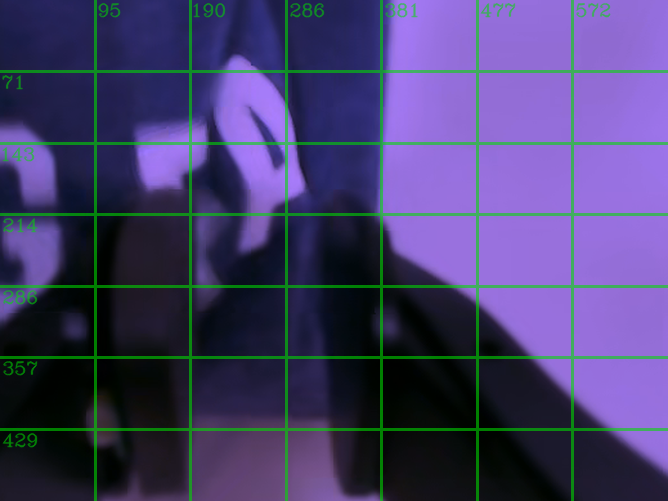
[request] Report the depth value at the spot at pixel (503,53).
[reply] about 15.0 cm
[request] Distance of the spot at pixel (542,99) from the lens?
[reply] about 15.0 cm
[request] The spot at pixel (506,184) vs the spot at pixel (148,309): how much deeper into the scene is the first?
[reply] about 6.4 cm
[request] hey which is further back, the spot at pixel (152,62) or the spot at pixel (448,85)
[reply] the spot at pixel (448,85)
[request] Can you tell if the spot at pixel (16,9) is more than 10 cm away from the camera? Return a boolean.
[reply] true
